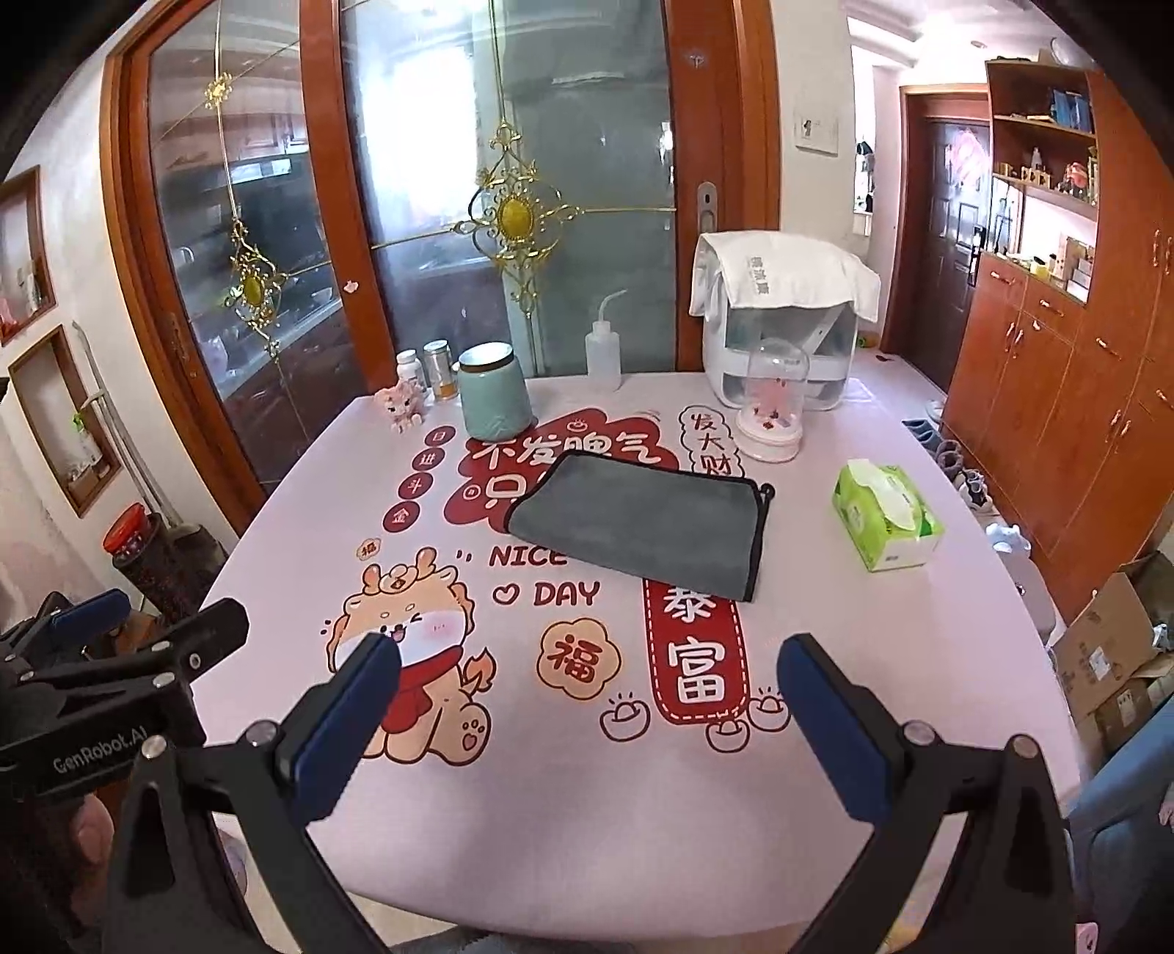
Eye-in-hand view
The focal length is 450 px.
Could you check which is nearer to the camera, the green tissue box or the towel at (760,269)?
The green tissue box
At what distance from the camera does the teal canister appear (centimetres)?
67 cm
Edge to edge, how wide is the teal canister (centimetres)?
10 cm
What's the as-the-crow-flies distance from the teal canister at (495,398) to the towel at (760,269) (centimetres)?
45 cm
